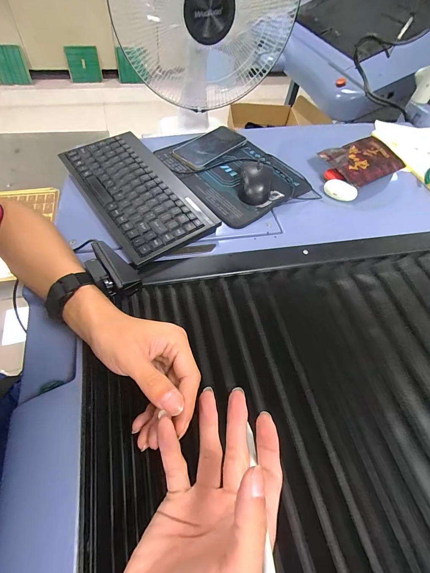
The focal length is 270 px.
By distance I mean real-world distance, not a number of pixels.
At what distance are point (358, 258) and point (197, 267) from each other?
259 millimetres

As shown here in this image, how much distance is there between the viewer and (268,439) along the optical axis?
0.731 feet

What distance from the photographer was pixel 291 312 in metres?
0.389

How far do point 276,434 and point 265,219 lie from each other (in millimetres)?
332

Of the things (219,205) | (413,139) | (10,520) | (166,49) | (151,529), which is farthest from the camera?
(166,49)

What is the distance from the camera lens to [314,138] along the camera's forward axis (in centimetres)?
62.4

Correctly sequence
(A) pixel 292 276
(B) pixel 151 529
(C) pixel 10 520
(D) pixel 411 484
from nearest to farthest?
1. (B) pixel 151 529
2. (C) pixel 10 520
3. (D) pixel 411 484
4. (A) pixel 292 276

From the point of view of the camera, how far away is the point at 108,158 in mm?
465

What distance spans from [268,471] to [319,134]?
66.9 cm

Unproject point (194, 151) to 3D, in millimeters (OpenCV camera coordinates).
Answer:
(-40, -266, 529)

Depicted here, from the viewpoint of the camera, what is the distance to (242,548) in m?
0.154

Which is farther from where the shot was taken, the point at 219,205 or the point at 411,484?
the point at 219,205

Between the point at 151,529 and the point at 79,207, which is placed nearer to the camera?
the point at 151,529

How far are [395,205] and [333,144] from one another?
0.207m

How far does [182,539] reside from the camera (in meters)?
0.191

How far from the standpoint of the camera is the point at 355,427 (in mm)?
324

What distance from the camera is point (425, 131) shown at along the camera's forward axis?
687 mm

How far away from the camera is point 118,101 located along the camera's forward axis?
2.216 metres

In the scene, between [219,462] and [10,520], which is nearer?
[219,462]

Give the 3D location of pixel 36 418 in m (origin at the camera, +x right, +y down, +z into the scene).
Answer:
(-0.186, 0.137, 0.280)

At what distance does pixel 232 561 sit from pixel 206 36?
3.045ft

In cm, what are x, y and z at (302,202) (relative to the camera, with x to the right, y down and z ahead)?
(15.8, -15.3, 50.2)

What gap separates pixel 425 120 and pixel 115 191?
78.1 centimetres
